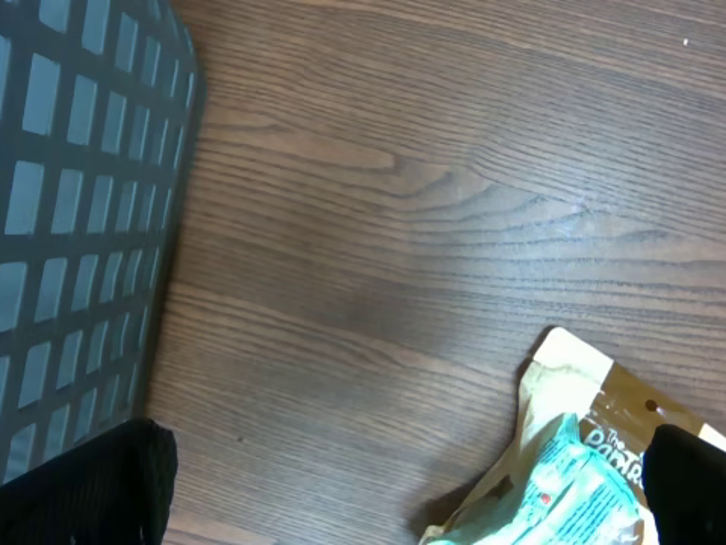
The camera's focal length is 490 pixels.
Looking at this photo, what's the depth of the spot at pixel (717, 200)? Roughly is fine.
Answer: That's 0.30 m.
What distance separates the spot at pixel (353, 385) from the camera? Roughly is fine.
Answer: The spot at pixel (353, 385) sits about 0.34 m away.
Roughly how far is the spot at pixel (508, 56) from the spot at pixel (309, 111) in the actual scene? Roughly is fine.
Answer: 0.14 m or so.
From the spot at pixel (353, 385), how far is the spot at pixel (495, 130)? Roughly is fine.
Answer: Approximately 0.20 m.
What's the range from the camera to the spot at pixel (220, 401)? Roughly is fine.
Answer: 0.35 m from the camera.
